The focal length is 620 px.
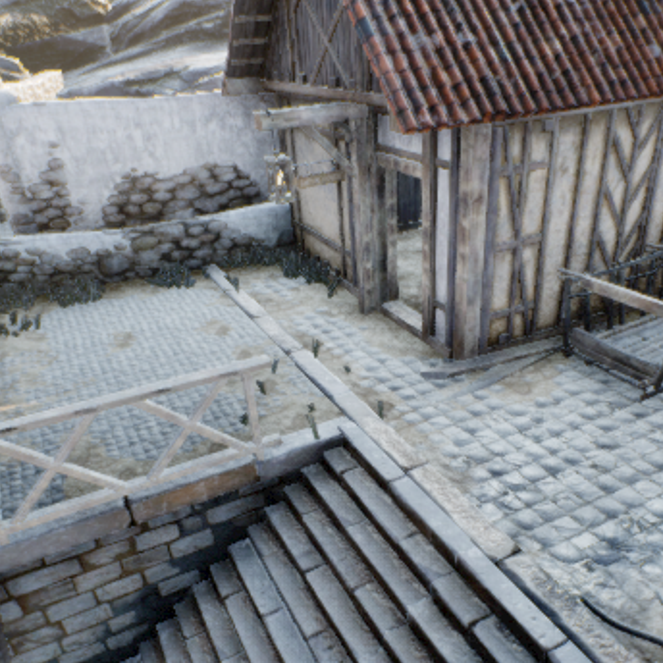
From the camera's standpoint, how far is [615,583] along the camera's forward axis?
4.63 meters

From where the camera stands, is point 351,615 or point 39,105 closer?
point 351,615

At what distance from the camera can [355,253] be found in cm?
1019

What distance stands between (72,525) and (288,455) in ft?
7.34

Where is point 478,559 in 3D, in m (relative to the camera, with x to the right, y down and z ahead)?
(1.25, 1.94, 4.94)

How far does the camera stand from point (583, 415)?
22.4ft

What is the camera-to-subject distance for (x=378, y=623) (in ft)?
16.6

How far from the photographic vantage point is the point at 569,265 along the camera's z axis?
8.26m

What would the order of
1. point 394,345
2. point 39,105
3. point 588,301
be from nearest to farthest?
point 588,301, point 394,345, point 39,105

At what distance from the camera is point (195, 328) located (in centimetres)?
981

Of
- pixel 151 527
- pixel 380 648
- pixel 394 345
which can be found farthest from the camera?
pixel 394 345

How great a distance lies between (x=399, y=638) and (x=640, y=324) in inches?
229

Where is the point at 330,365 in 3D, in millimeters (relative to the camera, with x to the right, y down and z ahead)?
(1, 509, 8372)

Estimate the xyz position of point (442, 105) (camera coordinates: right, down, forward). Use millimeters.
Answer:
(1154, -2260, 6696)

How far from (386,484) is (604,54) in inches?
224

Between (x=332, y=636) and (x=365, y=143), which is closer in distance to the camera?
(x=332, y=636)

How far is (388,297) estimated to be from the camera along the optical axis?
9.80 meters

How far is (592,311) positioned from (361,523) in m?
4.99

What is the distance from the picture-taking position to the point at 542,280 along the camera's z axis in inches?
323

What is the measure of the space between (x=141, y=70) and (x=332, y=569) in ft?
60.8

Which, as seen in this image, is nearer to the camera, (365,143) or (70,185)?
(365,143)

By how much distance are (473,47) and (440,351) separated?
11.7 ft

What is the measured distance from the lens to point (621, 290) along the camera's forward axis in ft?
23.7
